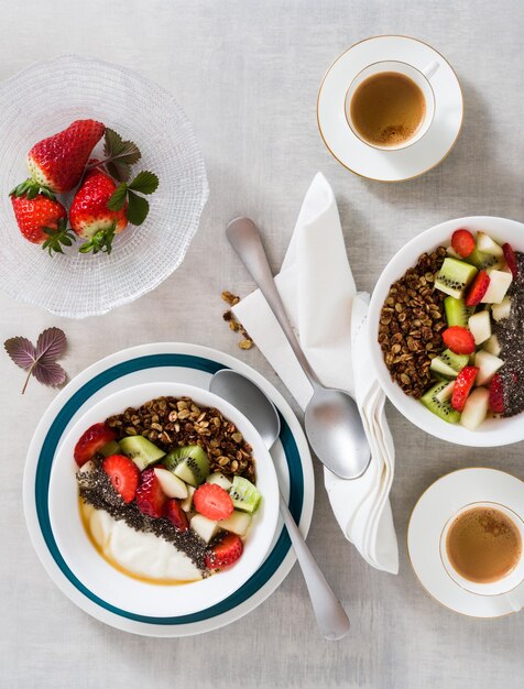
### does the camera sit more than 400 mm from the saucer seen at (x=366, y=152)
yes

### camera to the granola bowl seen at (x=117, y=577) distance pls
approximately 781 mm

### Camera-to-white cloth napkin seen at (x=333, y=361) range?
approximately 805 mm

